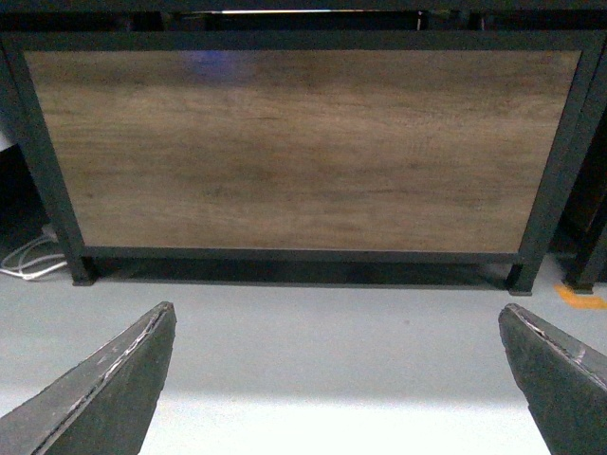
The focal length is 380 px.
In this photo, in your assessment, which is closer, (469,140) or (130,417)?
(130,417)

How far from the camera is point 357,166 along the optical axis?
0.745 meters

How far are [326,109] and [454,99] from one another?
0.755ft

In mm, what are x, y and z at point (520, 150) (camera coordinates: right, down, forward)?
(414, -157, 717)

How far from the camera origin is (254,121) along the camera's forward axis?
706 mm

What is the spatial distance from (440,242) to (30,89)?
862mm

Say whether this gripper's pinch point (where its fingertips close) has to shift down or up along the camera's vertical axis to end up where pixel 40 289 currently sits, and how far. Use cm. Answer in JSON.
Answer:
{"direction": "down", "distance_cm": 11.5}

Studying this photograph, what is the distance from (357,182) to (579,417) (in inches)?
27.74

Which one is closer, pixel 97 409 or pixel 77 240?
pixel 97 409

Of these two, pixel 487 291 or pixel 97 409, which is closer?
pixel 97 409

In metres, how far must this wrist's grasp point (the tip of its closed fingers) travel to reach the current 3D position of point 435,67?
0.665

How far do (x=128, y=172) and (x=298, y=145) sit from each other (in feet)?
1.163

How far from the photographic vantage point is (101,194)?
0.797m

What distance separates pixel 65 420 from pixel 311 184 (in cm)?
72.2

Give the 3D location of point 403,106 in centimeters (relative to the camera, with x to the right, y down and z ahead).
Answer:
(18.1, -22.7, 68.2)

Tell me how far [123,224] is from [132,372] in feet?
2.761

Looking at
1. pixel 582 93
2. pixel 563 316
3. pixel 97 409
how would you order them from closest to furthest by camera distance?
pixel 97 409 < pixel 582 93 < pixel 563 316

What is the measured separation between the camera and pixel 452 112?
2.249ft

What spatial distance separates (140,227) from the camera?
838mm

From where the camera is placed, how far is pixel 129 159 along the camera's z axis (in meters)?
0.755

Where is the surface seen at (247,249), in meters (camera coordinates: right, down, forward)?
(-0.129, 0.040, 0.860)

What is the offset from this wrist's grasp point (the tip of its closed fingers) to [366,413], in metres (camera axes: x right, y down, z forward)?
(0.098, 0.285, 0.534)

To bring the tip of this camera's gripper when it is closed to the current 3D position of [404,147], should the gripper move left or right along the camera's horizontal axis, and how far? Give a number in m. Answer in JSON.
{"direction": "right", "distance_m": 0.185}

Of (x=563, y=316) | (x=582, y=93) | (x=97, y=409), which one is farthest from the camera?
(x=563, y=316)

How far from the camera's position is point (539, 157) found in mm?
722

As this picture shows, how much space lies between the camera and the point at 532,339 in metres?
0.087

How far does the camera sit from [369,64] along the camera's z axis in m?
0.647
